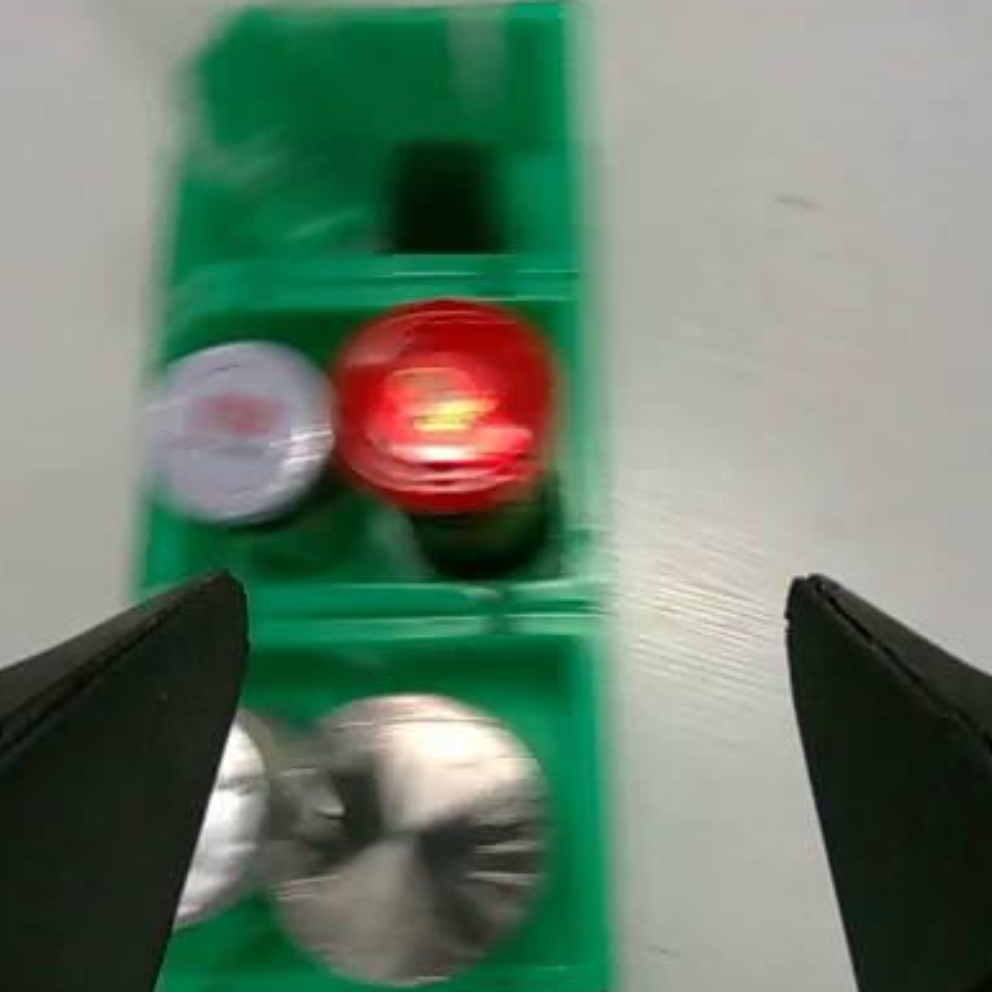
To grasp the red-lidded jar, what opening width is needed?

5.8 centimeters

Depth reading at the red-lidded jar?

27.2 centimeters

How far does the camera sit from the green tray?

34.0 centimeters

